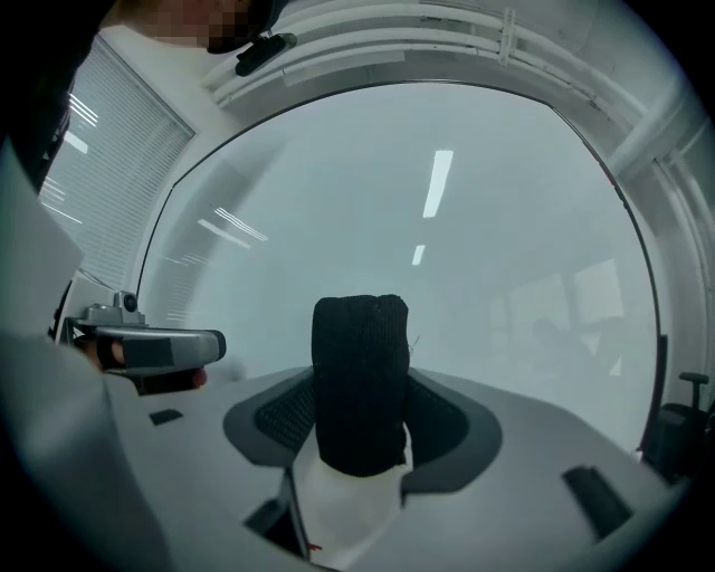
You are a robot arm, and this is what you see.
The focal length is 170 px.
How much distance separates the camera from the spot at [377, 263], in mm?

148 mm.

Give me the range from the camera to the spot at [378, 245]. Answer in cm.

15.1 cm.

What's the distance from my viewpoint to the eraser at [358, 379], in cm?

8.4 cm.

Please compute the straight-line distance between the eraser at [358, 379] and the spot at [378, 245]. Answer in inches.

4.4 in.

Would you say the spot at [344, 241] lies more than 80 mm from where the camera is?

Yes.

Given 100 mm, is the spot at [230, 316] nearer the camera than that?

No.

